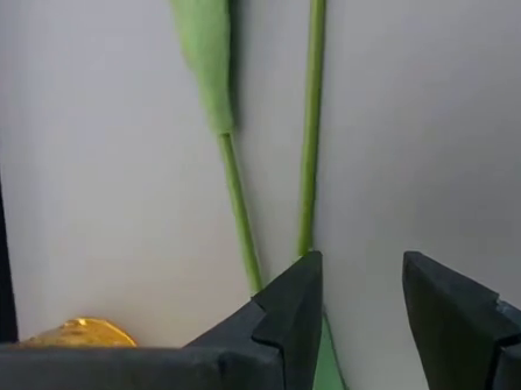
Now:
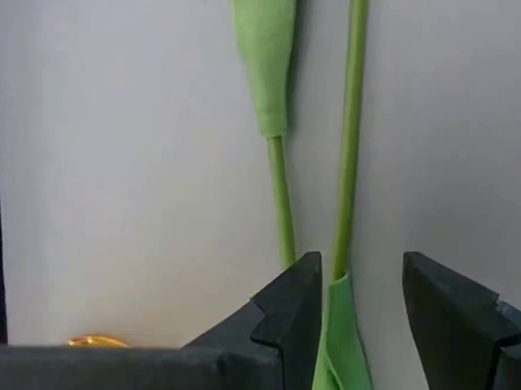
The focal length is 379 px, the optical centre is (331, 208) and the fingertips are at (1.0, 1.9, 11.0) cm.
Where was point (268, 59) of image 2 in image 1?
[211, 65]
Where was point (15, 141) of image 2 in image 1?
[13, 148]
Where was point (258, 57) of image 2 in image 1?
[202, 63]
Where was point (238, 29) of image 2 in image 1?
[182, 38]
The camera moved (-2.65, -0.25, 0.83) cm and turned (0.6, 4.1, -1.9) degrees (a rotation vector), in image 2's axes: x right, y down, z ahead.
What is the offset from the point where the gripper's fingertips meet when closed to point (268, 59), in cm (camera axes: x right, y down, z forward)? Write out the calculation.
Match in image 1: (211, 65)
Lens distortion: small
Corrected for the turn = (211, 65) rotated by (-0.6, -4.1, 1.9) degrees = (186, 62)
Parallax in x = 186 - 268 = -82 px
Pixels from centre = 186 - 331 = -145 px
Depth = (focal length * move right - pixels from centre * move ahead) / parallax = (379 * (-2.65) - (-145) * 0.83) / (-82) = (-1004.35 - (-120.35)) / (-82) = -884 / (-82) = 10.8 cm
Right of the camera = (x - centre x) * depth / focal length = (268 - 331) * 10.8 / 379 = -1.8 cm
Down from the camera = (y - centre y) * depth / focal length = (59 - 208) * 10.8 / 379 = -4.2 cm
From the fingertips = (right, down, depth) - fingertips = (-1.8, -4.2, 10.8) - (1.0, 1.9, 11.0) = (-2.8, -6.1, -0.2) cm
Between the fingers? no
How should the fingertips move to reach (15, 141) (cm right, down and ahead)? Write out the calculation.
Match in image 1: (13, 148)
Lens distortion: small
Corrected for the turn = (13, 148) rotated by (-0.6, -4.1, 1.9) degrees = (-33, 137)
Parallax in x = -33 - 15 = -48 px
Pixels from centre = -33 - 331 = -364 px
Depth = (focal length * move right - pixels from centre * move ahead) / parallax = (379 * (-2.65) - (-364) * 0.83) / (-48) = (-1004.35 - (-302.12)) / (-48) = -702.23 / (-48) = 14.6 cm
Right of the camera: about -12.4 cm
Down from the camera: about -2.6 cm
From the fingertips = (right, down, depth) - fingertips = (-12.4, -2.6, 14.6) - (1.0, 1.9, 11.0) = (-13.4, -4.5, 3.6) cm
Between the fingers? no
